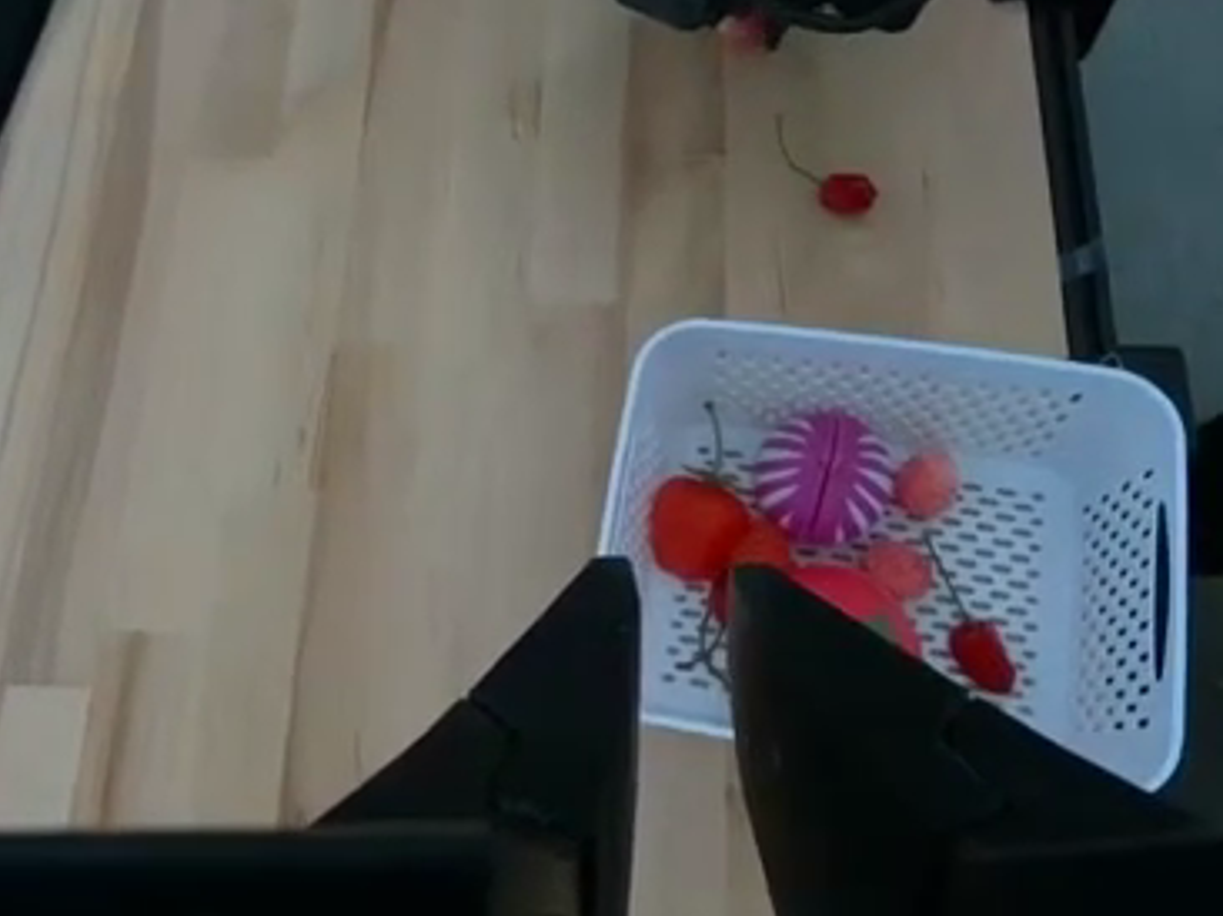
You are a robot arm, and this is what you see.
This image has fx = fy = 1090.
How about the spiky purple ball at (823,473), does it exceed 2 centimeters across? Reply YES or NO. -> YES
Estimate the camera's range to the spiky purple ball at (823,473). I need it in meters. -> I'd say 0.426 meters.
